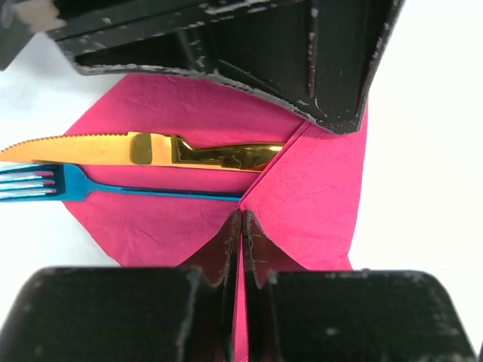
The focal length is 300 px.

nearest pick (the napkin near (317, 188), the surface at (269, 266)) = the surface at (269, 266)
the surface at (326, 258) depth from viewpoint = 0.183 m
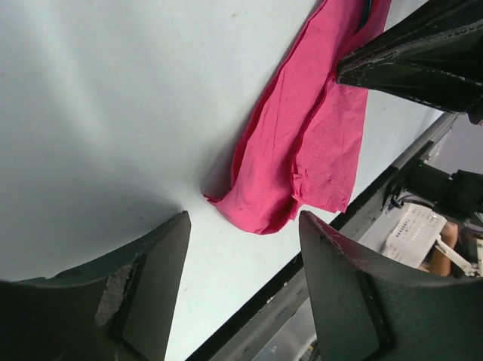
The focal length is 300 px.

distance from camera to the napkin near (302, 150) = 0.197 m
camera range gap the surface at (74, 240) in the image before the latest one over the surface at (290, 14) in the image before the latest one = 0.094 m
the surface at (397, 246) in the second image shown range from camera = 0.893 m
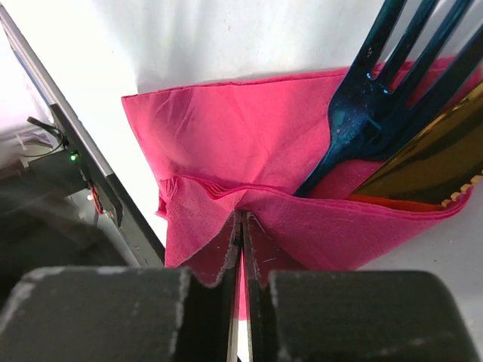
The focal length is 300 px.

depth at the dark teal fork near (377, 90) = 0.072 m
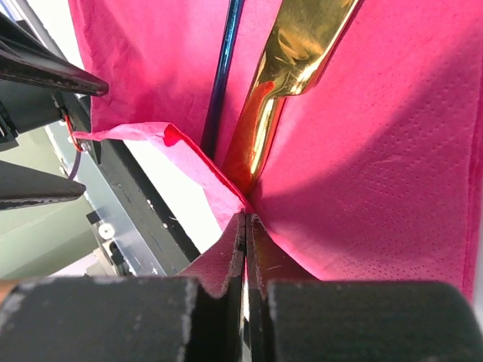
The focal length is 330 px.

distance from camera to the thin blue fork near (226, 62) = 0.118 m
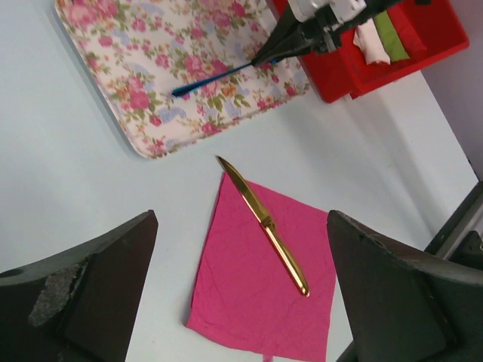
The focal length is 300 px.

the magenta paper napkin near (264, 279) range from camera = 0.369 m
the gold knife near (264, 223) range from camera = 0.385 m
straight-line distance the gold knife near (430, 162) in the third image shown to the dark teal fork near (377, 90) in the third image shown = 0.021 m
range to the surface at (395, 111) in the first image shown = 0.164 m
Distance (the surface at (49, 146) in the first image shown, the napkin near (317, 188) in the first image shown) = 0.160 m
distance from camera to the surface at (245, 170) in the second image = 0.161 m
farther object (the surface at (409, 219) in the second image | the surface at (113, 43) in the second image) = the surface at (409, 219) in the second image
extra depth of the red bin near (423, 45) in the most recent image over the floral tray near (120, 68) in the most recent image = 0.292 m
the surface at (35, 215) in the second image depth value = 0.097 m
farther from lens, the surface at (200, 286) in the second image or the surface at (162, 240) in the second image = the surface at (200, 286) in the second image
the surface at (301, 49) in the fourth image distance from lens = 0.088 m
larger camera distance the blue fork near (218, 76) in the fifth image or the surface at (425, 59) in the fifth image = the surface at (425, 59) in the fifth image
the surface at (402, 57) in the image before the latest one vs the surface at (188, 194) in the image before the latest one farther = the surface at (188, 194) in the image before the latest one
